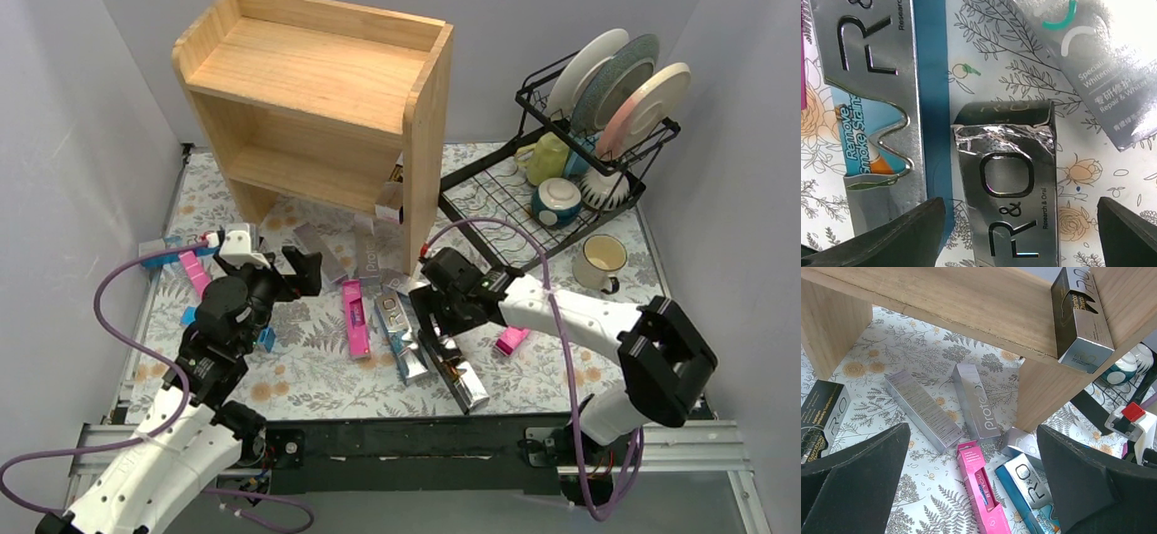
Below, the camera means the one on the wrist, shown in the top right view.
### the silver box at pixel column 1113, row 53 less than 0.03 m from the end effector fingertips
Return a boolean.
false

